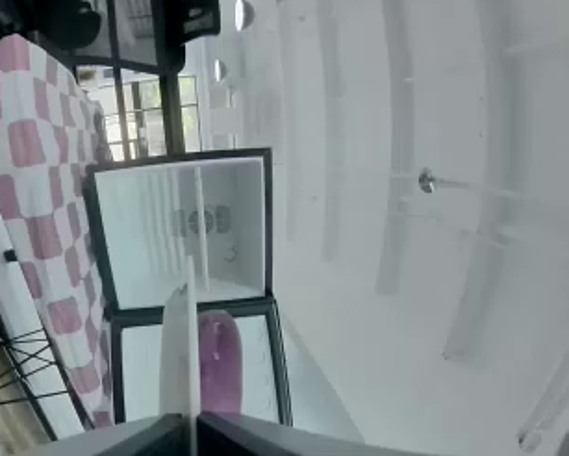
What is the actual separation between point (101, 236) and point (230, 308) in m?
0.398

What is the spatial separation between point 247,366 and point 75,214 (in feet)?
1.915

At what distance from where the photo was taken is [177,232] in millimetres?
888

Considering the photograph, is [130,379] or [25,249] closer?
[25,249]

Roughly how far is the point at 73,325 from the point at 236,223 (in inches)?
24.25

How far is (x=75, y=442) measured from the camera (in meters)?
0.052

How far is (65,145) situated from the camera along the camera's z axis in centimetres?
50.5

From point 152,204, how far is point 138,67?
490 millimetres

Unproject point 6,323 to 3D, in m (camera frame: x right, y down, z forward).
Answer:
(-1.251, 0.406, 0.805)

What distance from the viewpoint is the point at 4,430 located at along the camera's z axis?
24.88 inches

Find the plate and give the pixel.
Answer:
[178,351]

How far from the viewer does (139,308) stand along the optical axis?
0.675 meters

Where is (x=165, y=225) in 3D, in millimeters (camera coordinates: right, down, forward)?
(-383, -18, 871)

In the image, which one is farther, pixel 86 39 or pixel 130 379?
pixel 86 39

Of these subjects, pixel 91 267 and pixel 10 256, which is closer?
pixel 91 267

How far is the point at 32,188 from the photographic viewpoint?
1.204 ft

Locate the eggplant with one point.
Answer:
[217, 362]

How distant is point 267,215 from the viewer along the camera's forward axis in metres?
0.768

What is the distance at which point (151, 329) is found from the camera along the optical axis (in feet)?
2.004
